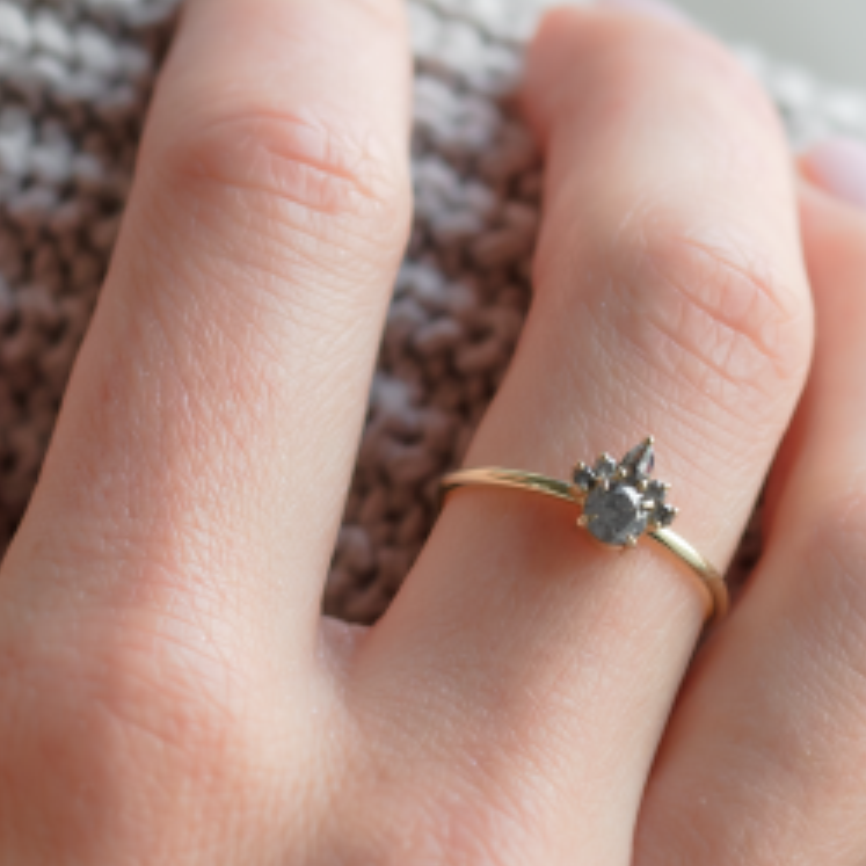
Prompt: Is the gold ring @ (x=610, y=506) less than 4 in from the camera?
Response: Nope

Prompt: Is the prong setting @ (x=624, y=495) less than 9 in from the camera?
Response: Yep

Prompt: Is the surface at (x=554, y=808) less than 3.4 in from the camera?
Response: Nope

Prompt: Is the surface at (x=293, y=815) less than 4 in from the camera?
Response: Nope

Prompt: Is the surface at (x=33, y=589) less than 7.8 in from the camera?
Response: Yep

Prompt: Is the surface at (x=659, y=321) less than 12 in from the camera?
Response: Yep

